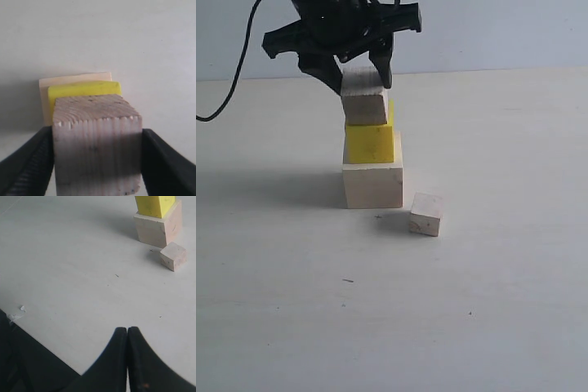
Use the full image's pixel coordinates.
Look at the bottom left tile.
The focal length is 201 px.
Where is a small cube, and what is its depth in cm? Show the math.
Pixel: (174, 256)
Endpoints: (163, 264), (182, 247)
Apparent size = √((182 − 163)² + (264 − 247)²) = 25 px
Physical size ≈ 5.4 cm
Distance from the camera = focal length × physical size / apparent size = 201 × 5.4 / 25 = 43.4 cm
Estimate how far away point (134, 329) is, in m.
0.112
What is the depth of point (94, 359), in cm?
38.2
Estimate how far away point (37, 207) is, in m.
0.778
